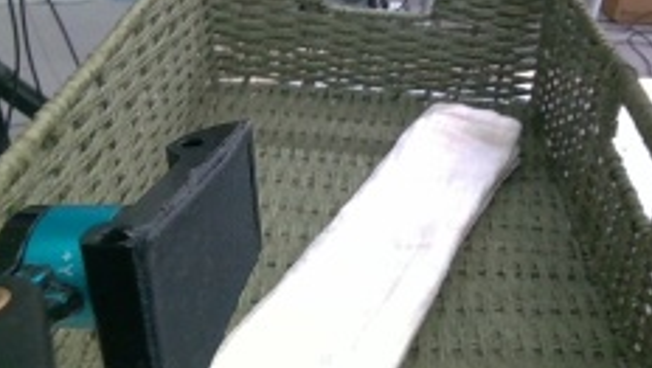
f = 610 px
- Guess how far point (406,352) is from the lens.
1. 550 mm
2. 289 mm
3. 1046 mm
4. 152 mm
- 2.
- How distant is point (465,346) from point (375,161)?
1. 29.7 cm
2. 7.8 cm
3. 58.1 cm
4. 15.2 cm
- 4.
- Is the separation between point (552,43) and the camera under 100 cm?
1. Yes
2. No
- 1.
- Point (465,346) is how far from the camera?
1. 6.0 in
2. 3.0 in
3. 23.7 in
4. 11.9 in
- 4.
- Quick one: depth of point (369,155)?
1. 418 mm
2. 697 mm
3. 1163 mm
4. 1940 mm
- 1.
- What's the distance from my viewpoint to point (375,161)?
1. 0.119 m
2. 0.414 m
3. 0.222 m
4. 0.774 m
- 2.
